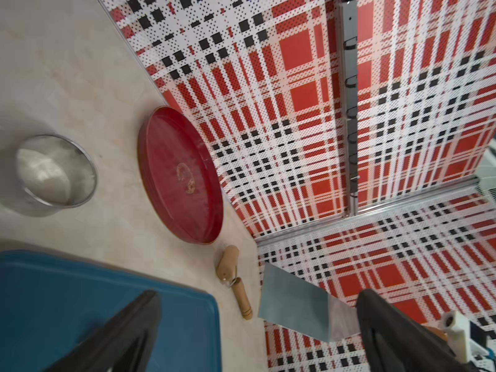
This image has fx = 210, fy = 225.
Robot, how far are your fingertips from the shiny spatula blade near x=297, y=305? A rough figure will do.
0.25 m
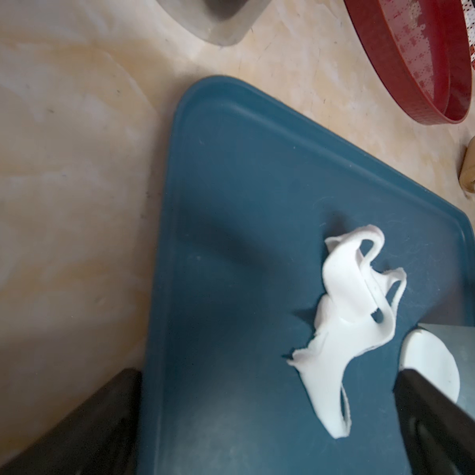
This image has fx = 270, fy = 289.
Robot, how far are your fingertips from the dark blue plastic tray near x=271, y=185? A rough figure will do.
0.09 m
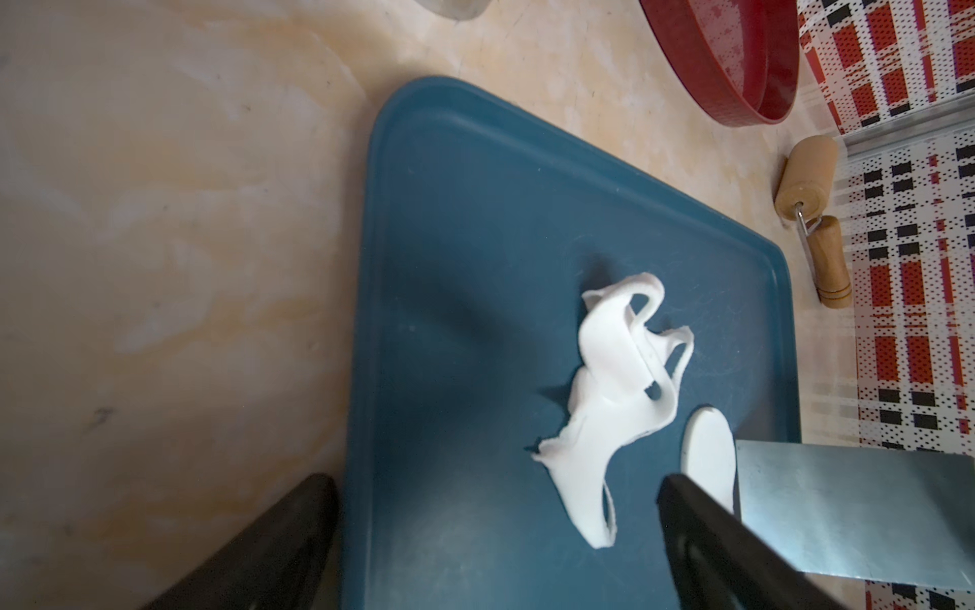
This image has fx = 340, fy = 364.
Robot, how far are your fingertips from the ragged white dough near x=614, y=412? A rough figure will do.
0.08 m
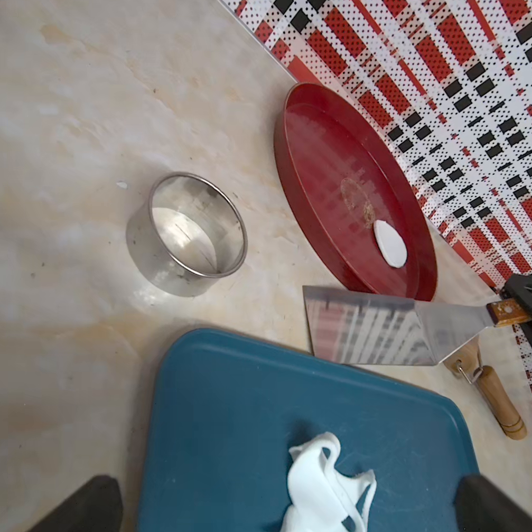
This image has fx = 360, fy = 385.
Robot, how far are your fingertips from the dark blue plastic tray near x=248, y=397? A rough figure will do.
0.14 m
